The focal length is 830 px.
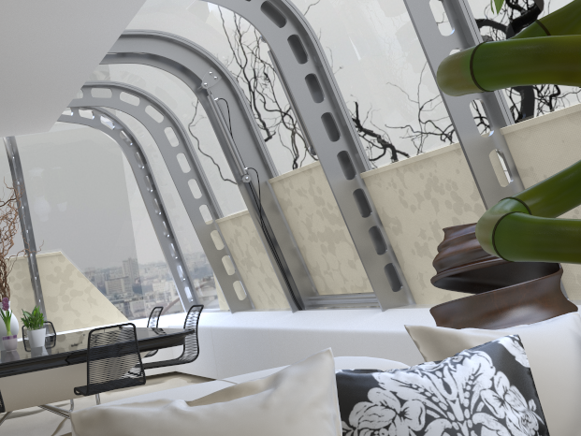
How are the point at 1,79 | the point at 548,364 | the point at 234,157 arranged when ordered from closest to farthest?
the point at 548,364
the point at 1,79
the point at 234,157

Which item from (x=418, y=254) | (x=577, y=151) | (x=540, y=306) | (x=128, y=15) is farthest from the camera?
(x=418, y=254)

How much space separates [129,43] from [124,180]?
3444mm

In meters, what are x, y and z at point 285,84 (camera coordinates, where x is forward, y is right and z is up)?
(6.01, -0.04, 0.95)

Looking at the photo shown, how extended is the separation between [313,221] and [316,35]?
5.42 feet

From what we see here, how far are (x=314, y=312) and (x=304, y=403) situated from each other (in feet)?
17.6

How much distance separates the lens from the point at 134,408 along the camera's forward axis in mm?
1779

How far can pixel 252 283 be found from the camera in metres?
8.66

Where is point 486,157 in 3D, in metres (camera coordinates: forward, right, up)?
(4.64, 1.08, 0.33)

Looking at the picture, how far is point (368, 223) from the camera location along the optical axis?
238 inches

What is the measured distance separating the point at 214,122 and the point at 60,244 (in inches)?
149

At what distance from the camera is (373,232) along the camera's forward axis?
20.2ft

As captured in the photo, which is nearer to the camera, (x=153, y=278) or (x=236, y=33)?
(x=236, y=33)

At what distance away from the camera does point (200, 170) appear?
28.8 feet

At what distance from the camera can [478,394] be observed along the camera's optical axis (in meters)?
1.85

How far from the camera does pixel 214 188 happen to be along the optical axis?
866 centimetres

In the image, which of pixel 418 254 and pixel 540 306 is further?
pixel 418 254

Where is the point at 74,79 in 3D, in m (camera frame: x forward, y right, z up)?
(6.80, -1.76, 1.12)

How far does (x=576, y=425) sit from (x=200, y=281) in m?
8.43

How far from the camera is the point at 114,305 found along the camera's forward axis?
34.4ft

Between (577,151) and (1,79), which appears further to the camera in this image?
(1,79)

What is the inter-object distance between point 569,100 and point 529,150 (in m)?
0.37

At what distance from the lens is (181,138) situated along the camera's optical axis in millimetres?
8783
